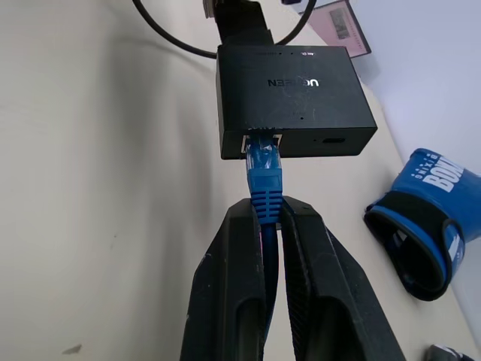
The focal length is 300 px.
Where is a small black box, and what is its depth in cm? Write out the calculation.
Location: (299, 94)
Opposite edges: (217, 102), (365, 98)
Span in pixels = √((365 - 217)² + (102 - 98)²) = 148 px
Real span ≈ 5.6 cm
Distance from the camera = focal length × real span / span in pixels = 300 × 5.6 / 148 = 11.4 cm
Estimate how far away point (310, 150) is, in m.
0.117
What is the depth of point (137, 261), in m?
0.148
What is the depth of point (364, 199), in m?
0.419
